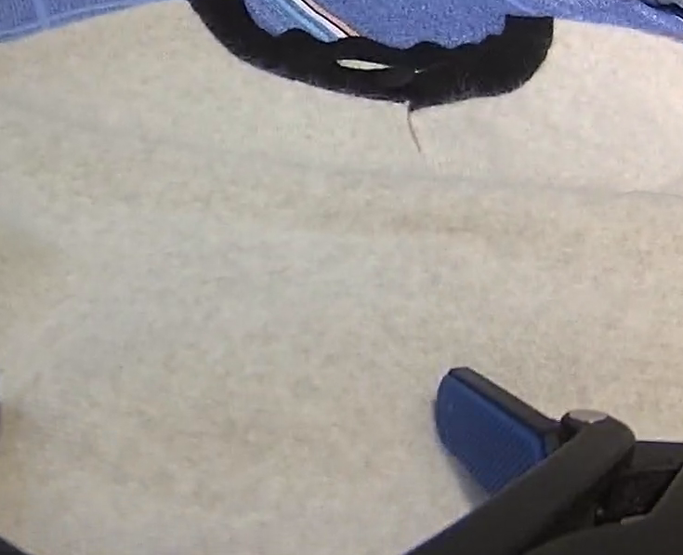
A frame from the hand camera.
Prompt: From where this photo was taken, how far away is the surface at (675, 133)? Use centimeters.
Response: About 30.2 cm

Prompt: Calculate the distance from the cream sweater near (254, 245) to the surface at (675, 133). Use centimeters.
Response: About 22.5 cm

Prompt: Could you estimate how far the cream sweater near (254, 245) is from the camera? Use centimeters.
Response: About 19.1 cm

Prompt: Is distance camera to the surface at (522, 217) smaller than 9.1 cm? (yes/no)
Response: No

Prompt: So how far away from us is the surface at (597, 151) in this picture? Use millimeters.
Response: About 285 mm

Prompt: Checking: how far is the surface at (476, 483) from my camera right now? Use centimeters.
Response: About 12.8 cm

